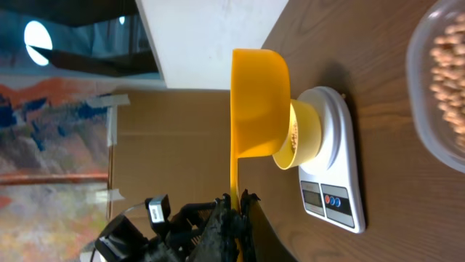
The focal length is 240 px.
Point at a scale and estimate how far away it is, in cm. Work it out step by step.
Pixel: (328, 175)
Opposite edges: (317, 87), (335, 224)
Size in pixels = √((335 − 317)² + (224 − 87)²) = 138 px
Actual size ≈ 21.4 cm
Depth = focal length × actual size ÷ size in pixels = 240 × 21.4 ÷ 138 = 37.2 cm
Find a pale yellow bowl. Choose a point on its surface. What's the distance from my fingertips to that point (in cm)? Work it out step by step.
Where the fingertips would meet: pixel (229, 216), depth ≈ 9.5 cm
Pale yellow bowl: pixel (306, 110), depth ≈ 35.3 cm
Forward = object depth − fingertip depth = 35.3 − 9.5 = 25.8 cm
Right of the fingertips ≈ 11.4 cm
Down from the fingertips ≈ -6.4 cm
Distance = √(forward² + right² + down²) = √(25.8² + 11.4² + (-6.4)²) = 28.9 cm
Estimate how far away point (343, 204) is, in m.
0.334
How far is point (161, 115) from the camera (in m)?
1.151
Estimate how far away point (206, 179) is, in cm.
113.7
